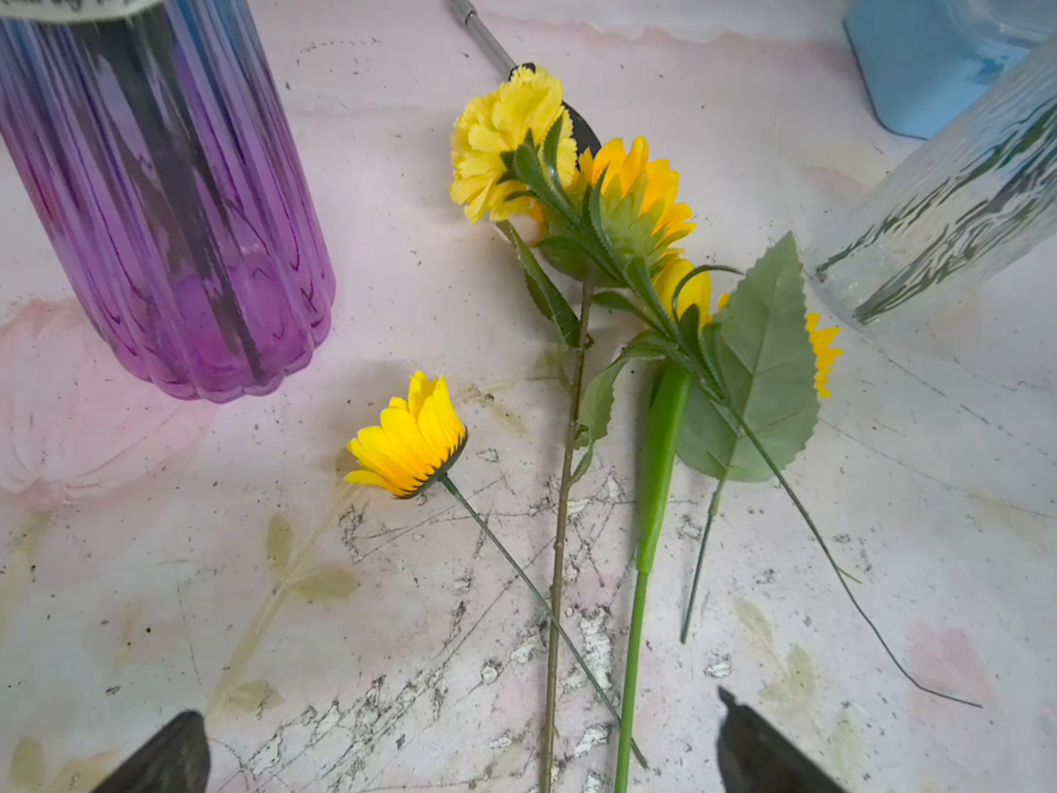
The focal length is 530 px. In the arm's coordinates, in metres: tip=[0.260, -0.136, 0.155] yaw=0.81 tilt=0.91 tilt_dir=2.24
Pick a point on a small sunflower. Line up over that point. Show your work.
Small sunflower: at (405, 452)
Going straight down, the gripper lands at: (409, 716)
Gap right in the image ≈ -0.008 m
Gap up in the image ≈ 0.090 m
Image right, in the arm's axes = (cos(yaw), sin(yaw)) = (cos(0.81), sin(0.81)) = (0.689, 0.724)
Image up, in the arm's axes = (-sin(yaw), cos(yaw)) = (-0.724, 0.689)
Move = gap right * image right + gap up * image up = -0.008 * (0.689, 0.724) + 0.090 * (-0.724, 0.689) = (-0.071, 0.056) m
Goal = tip + move = (0.260, -0.136) + (-0.071, 0.056) = (0.189, -0.080) m
Distance to move = sqrt((-0.071)^2 + 0.056^2) = 0.090 m
Already lined up (within 0.02 m)? 0.090 >= 0.02, so no
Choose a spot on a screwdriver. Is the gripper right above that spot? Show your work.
Screwdriver: at (467, 16)
Going straight down, the gripper lands at: (409, 716)
Gap right in the image ≈ 0.024 m
Gap up in the image ≈ 0.415 m
Image right, in the arm's axes = (cos(yaw), sin(yaw)) = (cos(0.81), sin(0.81)) = (0.689, 0.724)
Image up, in the arm's axes = (-sin(yaw), cos(yaw)) = (-0.724, 0.689)
Move = gap right * image right + gap up * image up = 0.024 * (0.689, 0.724) + 0.415 * (-0.724, 0.689) = (-0.284, 0.303) m
Goal = tip + move = (0.260, -0.136) + (-0.284, 0.303) = (-0.024, 0.167) m
Distance to move = sqrt((-0.284)^2 + 0.303^2) = 0.415 m
Lined up (within 0.02 m)? 0.415 >= 0.02, so no
